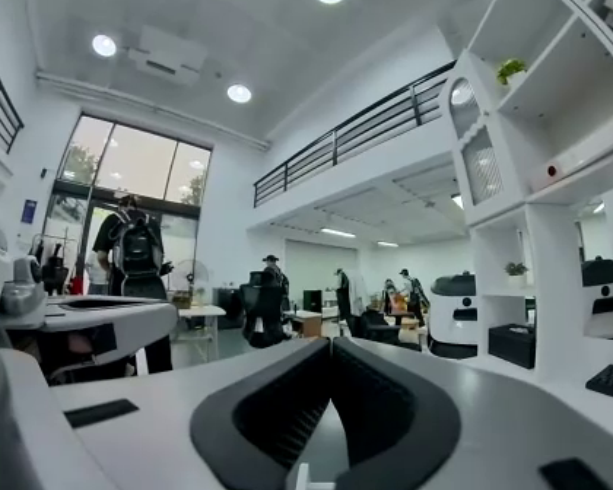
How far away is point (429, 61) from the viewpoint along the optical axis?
2301 mm

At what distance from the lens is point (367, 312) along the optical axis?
182.4cm

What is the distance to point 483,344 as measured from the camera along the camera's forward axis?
613 mm

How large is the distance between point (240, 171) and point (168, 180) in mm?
1753

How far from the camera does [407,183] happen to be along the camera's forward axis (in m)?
3.157

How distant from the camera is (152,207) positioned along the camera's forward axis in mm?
4355

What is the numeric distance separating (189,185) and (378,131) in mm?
4368

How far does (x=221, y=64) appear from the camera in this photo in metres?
3.733

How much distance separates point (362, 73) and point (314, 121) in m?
1.358

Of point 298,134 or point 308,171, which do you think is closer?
point 308,171

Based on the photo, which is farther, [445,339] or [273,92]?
[273,92]

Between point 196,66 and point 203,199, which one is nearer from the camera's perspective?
point 196,66

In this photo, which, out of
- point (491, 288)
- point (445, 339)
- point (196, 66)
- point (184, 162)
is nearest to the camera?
point (491, 288)

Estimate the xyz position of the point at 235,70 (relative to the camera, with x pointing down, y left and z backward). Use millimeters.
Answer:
(-3701, 1637, -3904)

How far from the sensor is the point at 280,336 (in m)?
2.330

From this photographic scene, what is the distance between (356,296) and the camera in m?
1.833

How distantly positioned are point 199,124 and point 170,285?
3767mm

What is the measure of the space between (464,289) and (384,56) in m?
4.084

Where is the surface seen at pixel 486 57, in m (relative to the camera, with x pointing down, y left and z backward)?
(-0.705, -0.657, -0.493)

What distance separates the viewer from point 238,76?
405.8 centimetres

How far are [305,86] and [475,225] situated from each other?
16.353 ft

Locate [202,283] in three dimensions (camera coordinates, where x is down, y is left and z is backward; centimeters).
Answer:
(85.1, 228.0, -466.3)

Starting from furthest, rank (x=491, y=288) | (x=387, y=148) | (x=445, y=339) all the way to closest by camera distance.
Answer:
(x=387, y=148) > (x=445, y=339) > (x=491, y=288)
